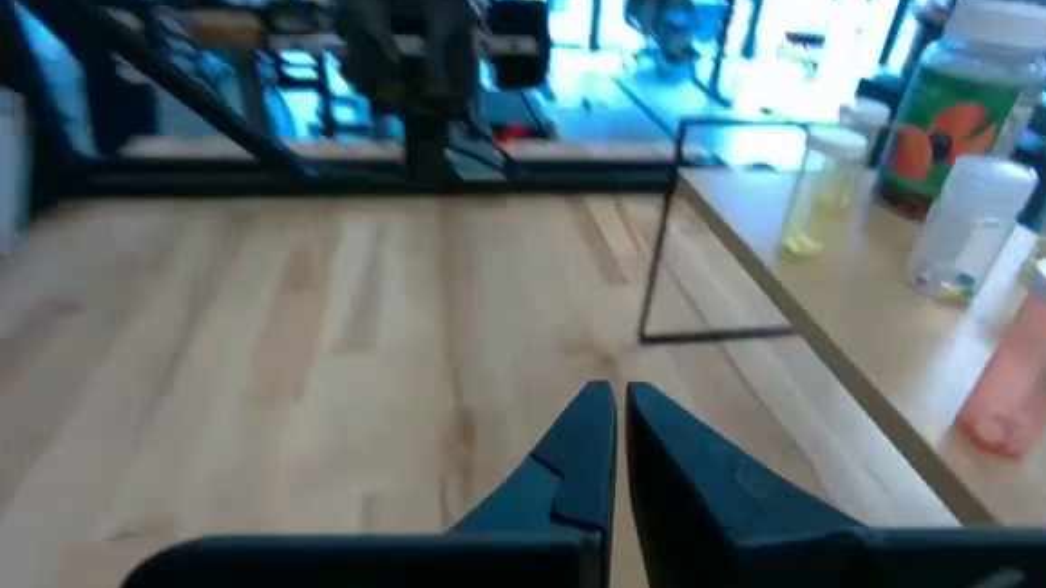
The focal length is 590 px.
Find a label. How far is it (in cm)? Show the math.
Location: (954, 109)
Endpoints: (898, 111), (991, 151)
Size in the image = √((991 − 898)² + (151 − 111)²) = 101 px
Physical size ≈ 5.3 cm
Depth = focal length × physical size / size in the image = 590 × 5.3 / 101 = 31.0 cm
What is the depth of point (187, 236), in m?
0.549
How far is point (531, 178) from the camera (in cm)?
68.3
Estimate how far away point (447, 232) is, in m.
0.596
